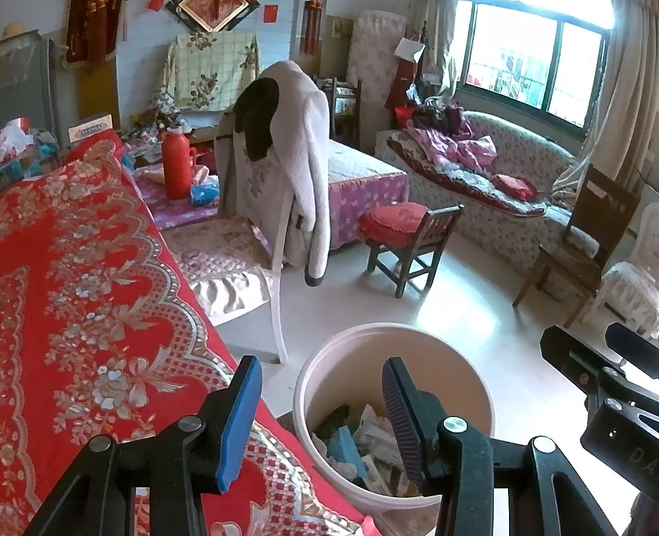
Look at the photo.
Tell me how far into the scene point (589, 278) sits, measured from the camera. Answer in m.
Answer: 1.26
Tell me how far into the scene point (252, 46) sits, measured from the camera. Answer in m.
Answer: 2.34
Tell me how far into the scene point (516, 256) sits, measured from the camera. Answer in m.
Answer: 1.90
Tell me how far into the scene point (398, 230) sits, measured from the camera. Answer in m.
Answer: 1.42
Tell me how far into the scene point (396, 515) sits, measured from the camera. Answer in m.
Answer: 0.42
